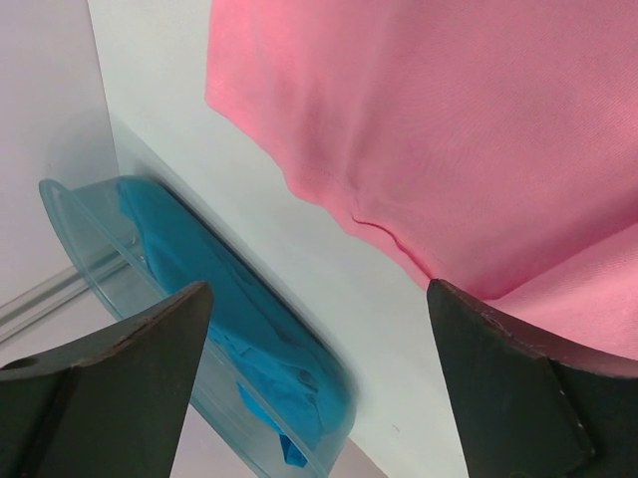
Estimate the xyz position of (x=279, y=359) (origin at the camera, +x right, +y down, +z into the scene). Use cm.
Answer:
(-3.2, 8.8, 29.2)

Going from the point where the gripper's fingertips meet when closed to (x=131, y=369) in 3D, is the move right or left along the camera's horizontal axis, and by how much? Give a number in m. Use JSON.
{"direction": "left", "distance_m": 0.041}

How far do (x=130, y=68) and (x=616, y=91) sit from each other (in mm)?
292

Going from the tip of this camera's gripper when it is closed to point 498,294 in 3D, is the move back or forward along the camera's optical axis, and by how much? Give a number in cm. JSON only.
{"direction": "forward", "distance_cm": 2.5}

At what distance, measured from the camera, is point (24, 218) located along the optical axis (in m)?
0.36

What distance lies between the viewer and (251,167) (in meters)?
0.25

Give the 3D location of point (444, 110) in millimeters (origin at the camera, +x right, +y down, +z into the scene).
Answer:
(45, -49, 143)

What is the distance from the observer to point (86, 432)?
0.232 feet

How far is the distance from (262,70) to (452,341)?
0.15 meters

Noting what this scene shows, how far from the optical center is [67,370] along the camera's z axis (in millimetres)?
67

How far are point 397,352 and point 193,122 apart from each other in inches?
8.18

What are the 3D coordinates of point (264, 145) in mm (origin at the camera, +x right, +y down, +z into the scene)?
(-33, -55, 223)

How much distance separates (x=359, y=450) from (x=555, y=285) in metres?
0.34

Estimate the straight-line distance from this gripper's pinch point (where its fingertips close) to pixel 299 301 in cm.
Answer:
16.7

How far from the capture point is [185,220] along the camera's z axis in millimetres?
327

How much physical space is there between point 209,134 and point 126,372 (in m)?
0.21

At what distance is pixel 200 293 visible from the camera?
0.14 metres

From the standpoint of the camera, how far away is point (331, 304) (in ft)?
0.93

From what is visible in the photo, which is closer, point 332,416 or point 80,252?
point 332,416

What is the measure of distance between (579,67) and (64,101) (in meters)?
0.35

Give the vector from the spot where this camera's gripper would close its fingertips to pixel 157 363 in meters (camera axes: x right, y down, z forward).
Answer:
(-0.041, 0.014, -0.049)

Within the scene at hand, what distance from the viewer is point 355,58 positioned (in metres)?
0.16

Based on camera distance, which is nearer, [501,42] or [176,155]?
[501,42]

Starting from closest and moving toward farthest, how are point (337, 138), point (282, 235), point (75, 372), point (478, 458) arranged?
point (75, 372) → point (478, 458) → point (337, 138) → point (282, 235)

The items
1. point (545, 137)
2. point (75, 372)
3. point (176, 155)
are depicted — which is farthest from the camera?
point (176, 155)

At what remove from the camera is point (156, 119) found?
298 millimetres
